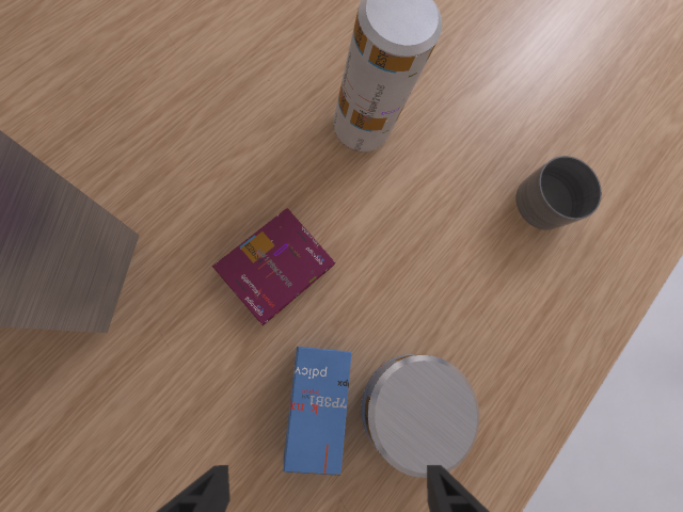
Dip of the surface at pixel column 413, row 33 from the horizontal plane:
0°
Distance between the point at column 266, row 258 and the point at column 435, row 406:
17.0 cm
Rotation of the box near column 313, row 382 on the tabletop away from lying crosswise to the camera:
84°
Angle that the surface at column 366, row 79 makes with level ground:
90°
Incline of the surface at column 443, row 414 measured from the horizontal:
0°
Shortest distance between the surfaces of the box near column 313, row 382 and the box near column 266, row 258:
3.0 cm
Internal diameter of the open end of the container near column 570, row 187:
5.5 cm
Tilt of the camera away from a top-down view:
15°
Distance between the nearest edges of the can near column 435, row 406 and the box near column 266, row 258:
8.6 cm
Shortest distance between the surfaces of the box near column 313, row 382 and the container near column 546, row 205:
20.5 cm
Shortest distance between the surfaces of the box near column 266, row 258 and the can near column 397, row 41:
8.1 cm
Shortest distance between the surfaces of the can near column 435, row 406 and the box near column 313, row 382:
1.6 cm
